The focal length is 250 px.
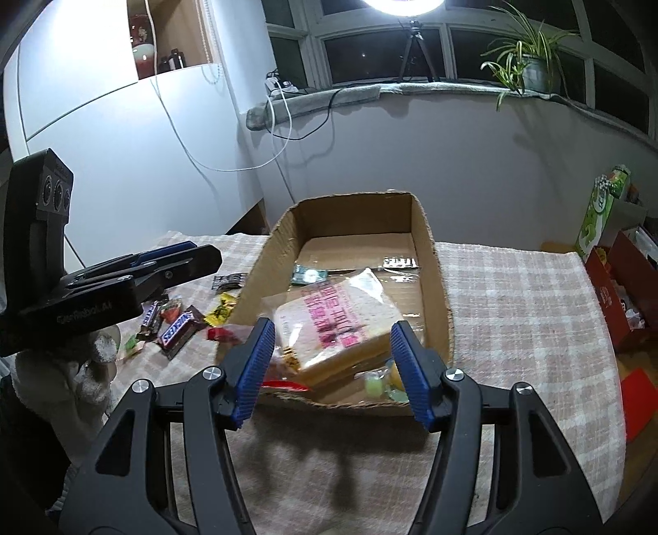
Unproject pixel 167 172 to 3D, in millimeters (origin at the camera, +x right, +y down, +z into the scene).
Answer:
(-395, -212, 497)

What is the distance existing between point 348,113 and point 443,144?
0.26m

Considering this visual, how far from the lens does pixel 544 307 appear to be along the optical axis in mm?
197

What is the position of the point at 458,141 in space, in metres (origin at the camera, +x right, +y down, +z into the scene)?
(0.319, -0.293, 0.525)

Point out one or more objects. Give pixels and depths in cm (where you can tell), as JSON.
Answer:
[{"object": "white cabinet", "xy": [103, 123]}, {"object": "cardboard box", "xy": [432, 263], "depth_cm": 21.5}, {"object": "checked beige cloth", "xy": [513, 296], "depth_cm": 21.9}]

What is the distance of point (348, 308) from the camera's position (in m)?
0.21

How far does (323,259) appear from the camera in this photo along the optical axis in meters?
0.32

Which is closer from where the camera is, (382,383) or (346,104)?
(382,383)

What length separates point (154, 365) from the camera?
0.23 m

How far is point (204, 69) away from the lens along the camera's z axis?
19.88 inches

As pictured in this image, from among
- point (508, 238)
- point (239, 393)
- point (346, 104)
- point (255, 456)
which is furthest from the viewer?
point (508, 238)

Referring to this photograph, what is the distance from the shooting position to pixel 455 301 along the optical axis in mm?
237

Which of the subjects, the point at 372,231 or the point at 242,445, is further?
the point at 372,231

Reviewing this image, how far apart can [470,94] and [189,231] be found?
782 mm

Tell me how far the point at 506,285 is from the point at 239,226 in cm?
83.4

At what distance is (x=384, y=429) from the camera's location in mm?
158

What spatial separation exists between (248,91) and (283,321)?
81.3cm

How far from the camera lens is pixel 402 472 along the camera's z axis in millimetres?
127
